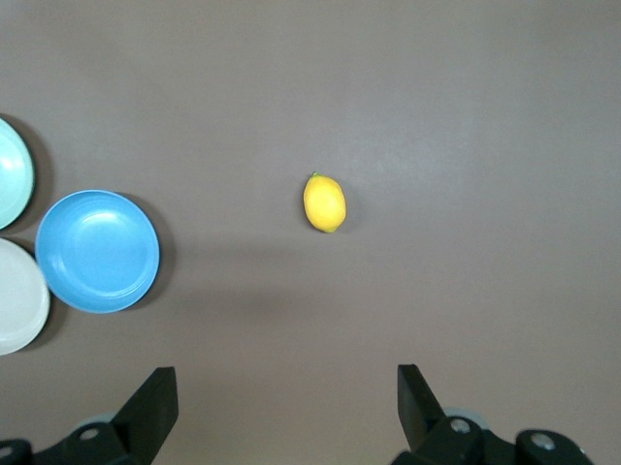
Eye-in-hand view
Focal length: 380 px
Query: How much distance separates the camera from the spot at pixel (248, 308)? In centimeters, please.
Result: about 61.8 cm
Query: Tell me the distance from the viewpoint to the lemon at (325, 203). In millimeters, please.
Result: about 537 mm
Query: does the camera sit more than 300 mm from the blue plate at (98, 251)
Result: yes
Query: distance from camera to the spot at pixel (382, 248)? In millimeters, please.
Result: about 600 mm
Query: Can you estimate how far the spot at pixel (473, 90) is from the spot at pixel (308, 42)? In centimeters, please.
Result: about 26.3 cm
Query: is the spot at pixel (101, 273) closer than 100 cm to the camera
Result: yes
